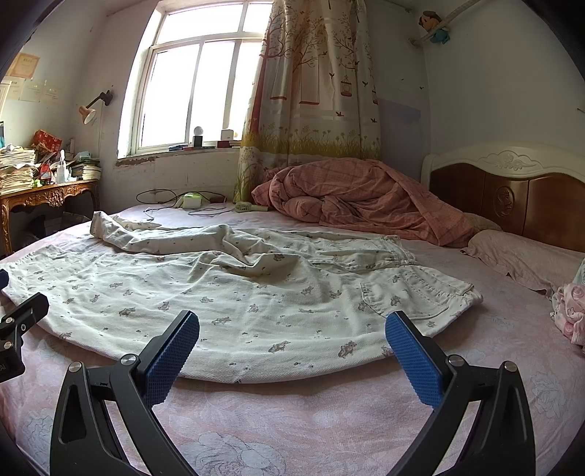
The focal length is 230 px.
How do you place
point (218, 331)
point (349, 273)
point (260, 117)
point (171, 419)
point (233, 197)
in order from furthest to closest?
point (233, 197) → point (260, 117) → point (349, 273) → point (218, 331) → point (171, 419)

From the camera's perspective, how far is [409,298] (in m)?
0.297

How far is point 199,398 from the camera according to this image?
141mm

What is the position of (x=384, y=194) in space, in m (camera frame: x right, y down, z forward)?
(0.391, -0.225, 0.889)

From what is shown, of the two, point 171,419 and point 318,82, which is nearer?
point 171,419

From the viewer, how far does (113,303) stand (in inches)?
8.79

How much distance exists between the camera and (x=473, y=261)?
1.687 ft

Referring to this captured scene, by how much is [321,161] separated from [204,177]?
69.7 centimetres

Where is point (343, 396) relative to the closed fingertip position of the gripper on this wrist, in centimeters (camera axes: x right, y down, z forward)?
(4.2, 8.9, 2.8)

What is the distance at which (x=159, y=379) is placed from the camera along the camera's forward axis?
6.1 centimetres

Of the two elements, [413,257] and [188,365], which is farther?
[413,257]

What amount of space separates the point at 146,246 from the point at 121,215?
2.235 ft

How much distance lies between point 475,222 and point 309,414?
891 mm

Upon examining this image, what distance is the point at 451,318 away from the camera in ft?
0.740

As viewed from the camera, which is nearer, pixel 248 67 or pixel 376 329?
pixel 376 329

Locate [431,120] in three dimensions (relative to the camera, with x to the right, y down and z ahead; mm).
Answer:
(1032, -940, 1243)

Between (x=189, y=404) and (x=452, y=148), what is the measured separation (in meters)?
1.649

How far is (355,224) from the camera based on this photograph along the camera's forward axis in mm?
826

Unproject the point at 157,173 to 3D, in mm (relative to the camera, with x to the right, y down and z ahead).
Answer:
(-855, -468, 1186)

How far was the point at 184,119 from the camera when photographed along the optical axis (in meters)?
1.270

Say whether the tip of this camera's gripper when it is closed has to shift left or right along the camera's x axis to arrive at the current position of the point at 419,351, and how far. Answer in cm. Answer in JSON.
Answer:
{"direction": "right", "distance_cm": 4.8}

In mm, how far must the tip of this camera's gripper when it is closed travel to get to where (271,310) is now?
155

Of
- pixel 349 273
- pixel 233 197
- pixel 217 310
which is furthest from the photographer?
pixel 233 197

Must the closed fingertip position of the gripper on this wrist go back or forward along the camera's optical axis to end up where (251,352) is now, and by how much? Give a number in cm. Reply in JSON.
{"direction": "forward", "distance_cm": 6.2}

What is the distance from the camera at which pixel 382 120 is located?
1.238 meters

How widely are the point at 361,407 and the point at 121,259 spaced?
47.2 cm

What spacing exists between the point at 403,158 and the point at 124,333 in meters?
1.634
